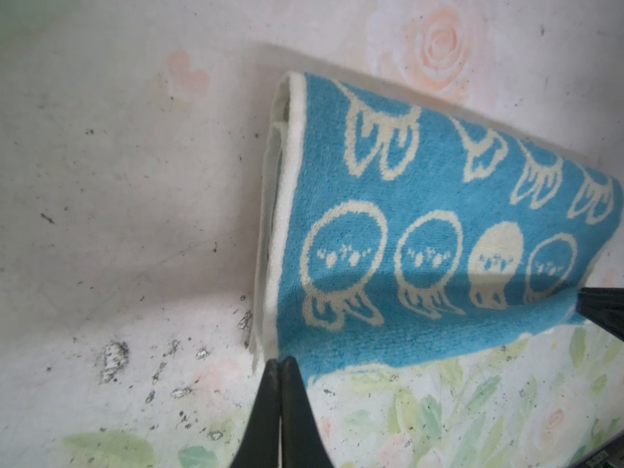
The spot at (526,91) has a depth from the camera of 18.7 centimeters.
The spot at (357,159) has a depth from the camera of 10.8 centimeters.
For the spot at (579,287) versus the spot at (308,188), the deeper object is the spot at (579,287).
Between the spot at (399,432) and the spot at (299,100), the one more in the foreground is the spot at (299,100).
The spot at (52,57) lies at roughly 7.7 centimeters from the camera.
